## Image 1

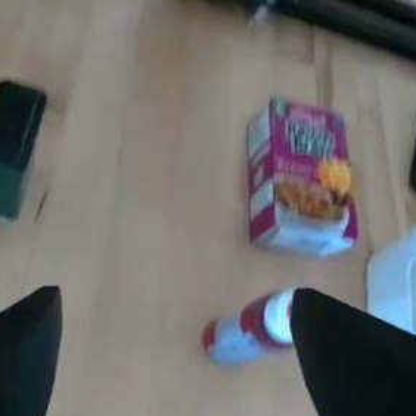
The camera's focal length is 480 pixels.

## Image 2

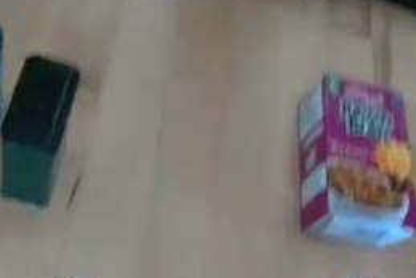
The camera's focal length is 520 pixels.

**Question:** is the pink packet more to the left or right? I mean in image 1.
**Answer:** right

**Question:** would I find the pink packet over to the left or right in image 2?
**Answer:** right

